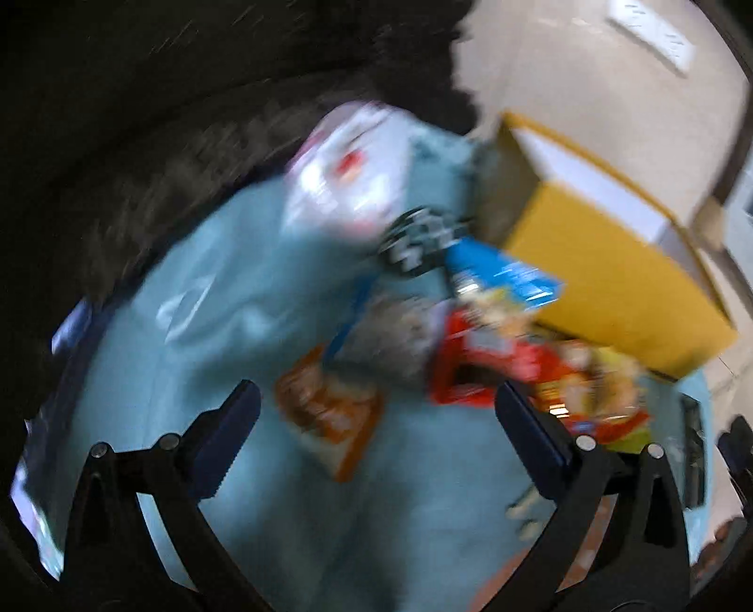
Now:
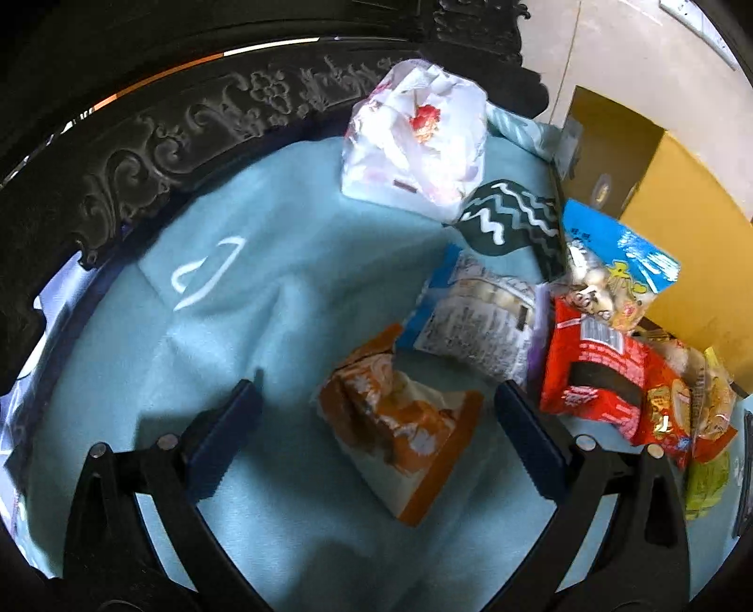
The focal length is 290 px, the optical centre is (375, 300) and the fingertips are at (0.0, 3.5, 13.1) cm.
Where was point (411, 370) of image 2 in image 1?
[335, 374]
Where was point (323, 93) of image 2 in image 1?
[268, 140]
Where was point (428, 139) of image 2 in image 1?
[353, 181]
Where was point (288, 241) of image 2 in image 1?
[246, 277]
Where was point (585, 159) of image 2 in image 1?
[499, 185]
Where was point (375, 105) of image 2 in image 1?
[309, 158]
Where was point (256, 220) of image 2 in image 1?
[218, 262]
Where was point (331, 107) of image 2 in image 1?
[276, 153]
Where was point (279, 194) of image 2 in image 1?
[234, 239]
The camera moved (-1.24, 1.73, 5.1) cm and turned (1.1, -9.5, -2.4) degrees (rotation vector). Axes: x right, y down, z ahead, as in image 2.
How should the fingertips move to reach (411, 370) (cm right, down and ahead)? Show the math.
In image 1: (335, 374)
Lens distortion: too large to triangulate
Estimated depth ≈ 11.7 cm
Right of the camera = (x - centre x) * depth / focal length = (411 - 375) * 11.7 / 290 = 1.5 cm
Down from the camera = (y - centre y) * depth / focal length = (370 - 300) * 11.7 / 290 = 2.8 cm
Offset = (right, down, depth) - fingertips = (1.5, 2.8, 11.7) - (0.0, 3.5, 13.1) = (1.5, -0.7, -1.4) cm
Between the fingers? yes
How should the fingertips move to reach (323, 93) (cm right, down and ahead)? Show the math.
In image 1: (268, 140)
Lens distortion: too large to triangulate
Estimated depth ≈ 17.2 cm
Right of the camera ≈ -3.9 cm
Down from the camera ≈ -15.3 cm
Offset = (right, down, depth) - fingertips = (-3.9, -15.3, 17.2) - (0.0, 3.5, 13.1) = (-3.9, -18.8, 4.1) cm
Between the fingers? no
